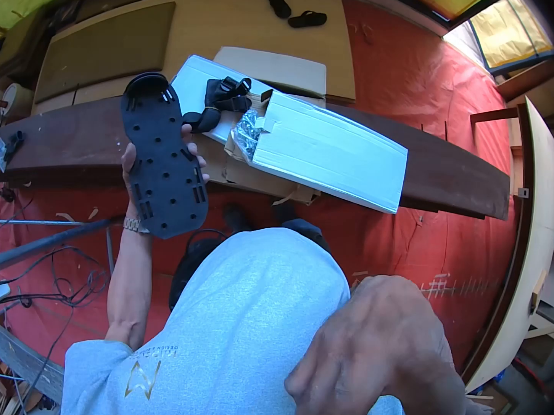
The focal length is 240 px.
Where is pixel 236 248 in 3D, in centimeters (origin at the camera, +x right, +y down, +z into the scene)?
(-6.5, 6.6, 37.2)

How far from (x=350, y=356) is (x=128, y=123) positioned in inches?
16.57

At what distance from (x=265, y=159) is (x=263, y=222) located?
36.62 inches

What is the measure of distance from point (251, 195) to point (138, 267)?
0.920m

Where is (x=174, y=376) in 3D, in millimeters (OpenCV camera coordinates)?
(-94, 167, 169)

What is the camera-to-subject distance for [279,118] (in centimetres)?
41.1

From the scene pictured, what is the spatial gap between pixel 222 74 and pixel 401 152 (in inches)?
16.26

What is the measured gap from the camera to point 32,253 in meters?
0.388

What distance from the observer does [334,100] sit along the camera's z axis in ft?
3.975

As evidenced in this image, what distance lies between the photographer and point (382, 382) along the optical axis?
0.256ft

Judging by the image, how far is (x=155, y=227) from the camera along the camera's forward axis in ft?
1.177

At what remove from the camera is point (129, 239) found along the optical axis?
369 millimetres

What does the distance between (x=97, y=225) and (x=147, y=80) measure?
70.5 centimetres

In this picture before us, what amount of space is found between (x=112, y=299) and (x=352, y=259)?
1.413 m

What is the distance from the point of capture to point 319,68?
18.92 inches

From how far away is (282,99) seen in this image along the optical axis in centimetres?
41.0

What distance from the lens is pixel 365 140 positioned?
17.32 inches

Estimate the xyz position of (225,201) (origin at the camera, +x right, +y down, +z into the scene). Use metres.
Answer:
(-0.315, -0.035, 1.404)
